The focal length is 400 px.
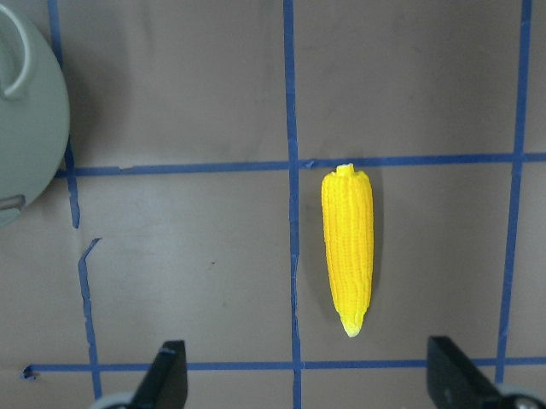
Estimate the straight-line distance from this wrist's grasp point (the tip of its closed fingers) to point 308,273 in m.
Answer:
0.270

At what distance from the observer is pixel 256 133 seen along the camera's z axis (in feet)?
1.315

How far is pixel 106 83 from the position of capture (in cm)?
39.7

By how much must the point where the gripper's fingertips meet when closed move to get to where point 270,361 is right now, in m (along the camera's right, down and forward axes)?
(-0.017, 0.121, 0.292)

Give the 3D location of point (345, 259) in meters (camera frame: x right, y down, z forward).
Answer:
(0.069, 0.052, 0.383)

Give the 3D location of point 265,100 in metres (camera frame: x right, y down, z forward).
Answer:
(-0.008, -0.105, 0.394)

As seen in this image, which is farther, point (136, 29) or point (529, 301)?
point (529, 301)

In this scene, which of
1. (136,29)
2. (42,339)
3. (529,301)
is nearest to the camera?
(136,29)

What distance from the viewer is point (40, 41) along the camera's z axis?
1.128 ft

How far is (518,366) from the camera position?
442mm

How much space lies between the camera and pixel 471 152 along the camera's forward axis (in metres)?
0.396

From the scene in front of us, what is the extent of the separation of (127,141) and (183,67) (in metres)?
0.095

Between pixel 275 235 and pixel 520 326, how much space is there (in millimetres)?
287

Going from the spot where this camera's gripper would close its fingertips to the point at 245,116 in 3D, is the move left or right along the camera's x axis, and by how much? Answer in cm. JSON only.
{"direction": "left", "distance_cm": 4.1}

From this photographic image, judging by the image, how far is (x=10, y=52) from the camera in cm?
30.1

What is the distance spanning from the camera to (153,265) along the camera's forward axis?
434 millimetres

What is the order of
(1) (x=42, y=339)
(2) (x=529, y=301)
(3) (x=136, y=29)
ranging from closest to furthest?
(3) (x=136, y=29) < (2) (x=529, y=301) < (1) (x=42, y=339)

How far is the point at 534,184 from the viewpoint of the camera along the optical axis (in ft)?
1.311

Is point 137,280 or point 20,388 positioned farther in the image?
point 20,388

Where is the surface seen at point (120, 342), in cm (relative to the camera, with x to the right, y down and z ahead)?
(-17.6, 15.7, 45.4)

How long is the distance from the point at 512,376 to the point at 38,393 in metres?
0.552

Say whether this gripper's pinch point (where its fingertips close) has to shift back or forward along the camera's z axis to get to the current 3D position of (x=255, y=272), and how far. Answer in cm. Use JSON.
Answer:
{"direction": "forward", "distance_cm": 27.1}

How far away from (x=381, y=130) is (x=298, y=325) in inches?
8.98

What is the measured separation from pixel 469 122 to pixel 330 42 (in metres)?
0.158

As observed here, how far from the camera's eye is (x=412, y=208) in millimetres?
410

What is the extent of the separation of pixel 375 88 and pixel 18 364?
50.8 centimetres
